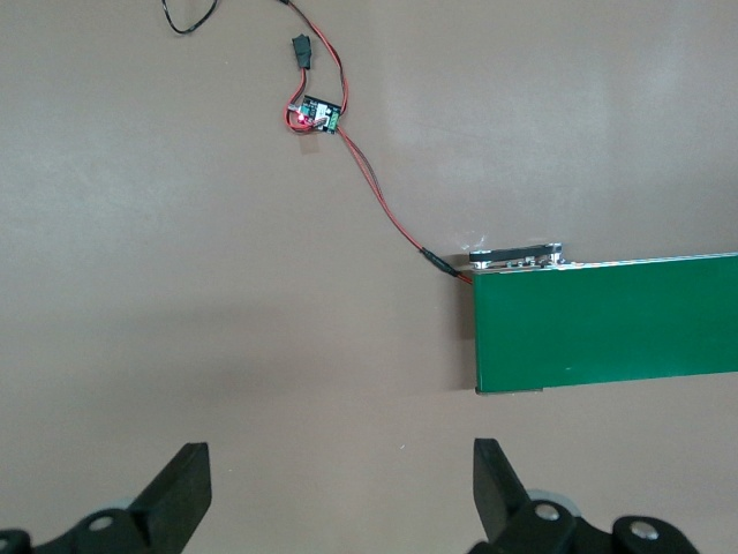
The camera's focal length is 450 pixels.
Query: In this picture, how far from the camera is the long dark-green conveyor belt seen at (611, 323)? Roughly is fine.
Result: 54cm.
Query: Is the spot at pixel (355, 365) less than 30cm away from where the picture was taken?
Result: No.
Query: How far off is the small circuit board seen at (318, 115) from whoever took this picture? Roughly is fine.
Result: 56cm.
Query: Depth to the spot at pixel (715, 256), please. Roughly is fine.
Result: 54cm.
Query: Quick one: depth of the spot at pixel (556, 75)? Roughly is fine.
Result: 57cm.
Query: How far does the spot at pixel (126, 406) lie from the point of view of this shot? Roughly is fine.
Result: 62cm.
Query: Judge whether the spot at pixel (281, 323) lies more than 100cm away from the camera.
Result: No.
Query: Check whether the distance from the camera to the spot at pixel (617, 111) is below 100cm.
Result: Yes.
